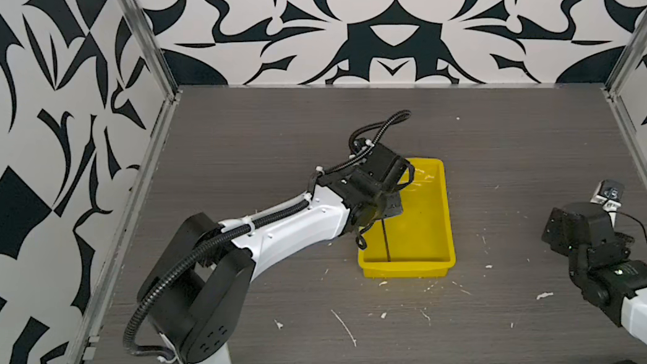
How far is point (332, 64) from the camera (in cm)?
122.9
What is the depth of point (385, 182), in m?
0.717
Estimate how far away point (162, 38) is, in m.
1.160
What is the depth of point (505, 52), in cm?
120.7
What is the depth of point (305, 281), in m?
0.917
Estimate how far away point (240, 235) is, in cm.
49.9
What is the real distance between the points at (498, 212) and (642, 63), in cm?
55.7
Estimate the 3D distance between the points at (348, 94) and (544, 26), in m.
0.522
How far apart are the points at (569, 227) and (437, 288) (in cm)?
31.2
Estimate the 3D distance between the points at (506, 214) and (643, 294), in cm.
42.9
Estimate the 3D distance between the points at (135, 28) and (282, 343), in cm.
78.9
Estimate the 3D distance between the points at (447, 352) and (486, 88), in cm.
68.8
